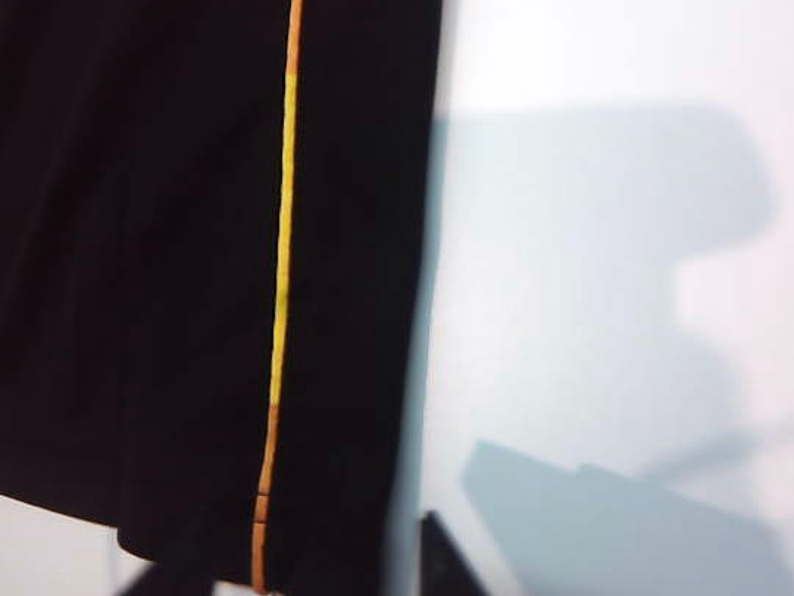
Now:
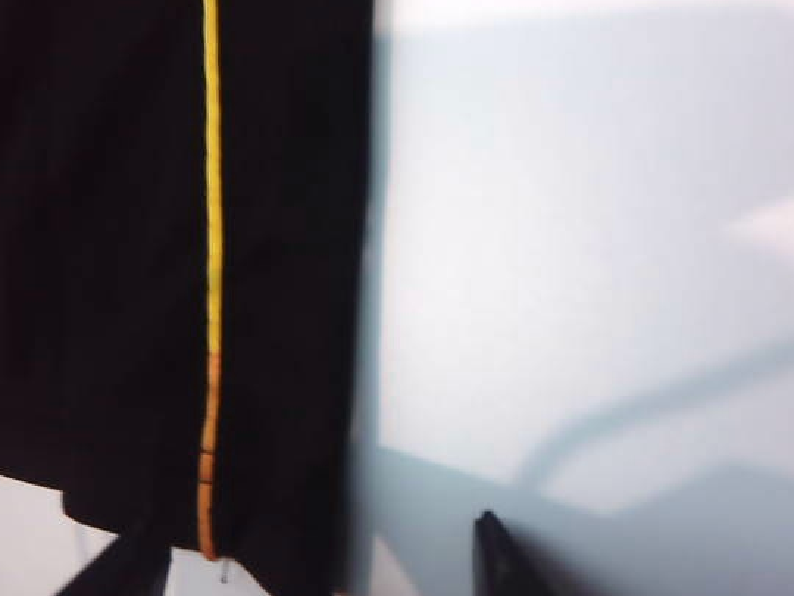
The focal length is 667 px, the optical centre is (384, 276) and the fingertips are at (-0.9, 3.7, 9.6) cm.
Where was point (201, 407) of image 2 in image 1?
[260, 454]
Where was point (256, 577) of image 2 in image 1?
out of view
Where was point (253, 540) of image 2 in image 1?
[301, 576]
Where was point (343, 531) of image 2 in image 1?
[381, 570]
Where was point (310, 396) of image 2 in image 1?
[359, 447]
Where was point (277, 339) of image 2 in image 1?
[331, 394]
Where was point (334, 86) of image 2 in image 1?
[396, 165]
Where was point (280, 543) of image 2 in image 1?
[327, 577]
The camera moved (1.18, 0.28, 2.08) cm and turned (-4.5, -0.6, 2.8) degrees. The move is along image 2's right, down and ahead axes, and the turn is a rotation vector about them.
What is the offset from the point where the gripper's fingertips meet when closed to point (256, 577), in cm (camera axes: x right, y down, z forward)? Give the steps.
Match in image 1: out of view, so can't triangulate
Depth ~ 13.3 cm
Right of the camera = (x - centre x) * depth / focal length = (256 - 384) * 13.3 / 667 = -2.6 cm
Down from the camera = (y - centre y) * depth / focal length = (577 - 276) * 13.3 / 667 = 6.0 cm
Offset = (right, down, depth) - fingertips = (-2.6, 6.0, 13.3) - (-0.9, 3.7, 9.6) = (-1.7, 2.3, 3.7) cm
Between the fingers? no
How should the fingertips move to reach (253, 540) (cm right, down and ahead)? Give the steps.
Match in image 1: (301, 576)
Lens distortion: small
With the camera's turn undone = (301, 576) rotated by (4.5, 0.6, -2.8) degrees = (324, 518)
Parallax in x = 324 - 253 = 71 px
Pixels from centre = 324 - 384 = -60 px
Depth = (focal length * move right - pixels from centre * move ahead) / parallax = (667 * 1.18 - (-60) * 2.08) / 71 = (787.06 - (-124.8)) / 71 = 911.86 / 71 = 12.8 cm
Right of the camera = (x - centre x) * depth / focal length = (253 - 384) * 12.8 / 667 = -2.5 cm
Down from the camera = (y - centre y) * depth / focal length = (540 - 276) * 12.8 / 667 = 5.1 cm
Offset = (right, down, depth) - fingertips = (-2.5, 5.1, 12.8) - (-0.9, 3.7, 9.6) = (-1.6, 1.4, 3.2) cm
Between the fingers? no
